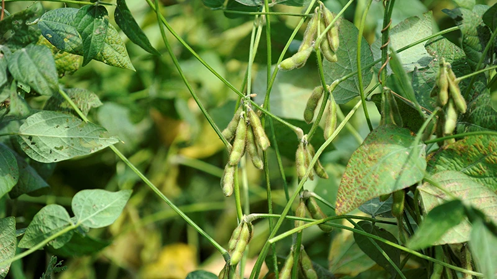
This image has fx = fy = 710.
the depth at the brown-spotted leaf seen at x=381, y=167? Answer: Somewhere near 54.5 cm.
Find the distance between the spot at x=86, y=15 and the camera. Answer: I'd say 61.8 cm.
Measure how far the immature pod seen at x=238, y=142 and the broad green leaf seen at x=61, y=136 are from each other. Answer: I'd say 15.7 cm.
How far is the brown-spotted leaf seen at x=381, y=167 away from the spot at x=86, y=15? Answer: ~28.3 cm
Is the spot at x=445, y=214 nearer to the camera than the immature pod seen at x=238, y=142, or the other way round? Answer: The spot at x=445, y=214 is nearer.
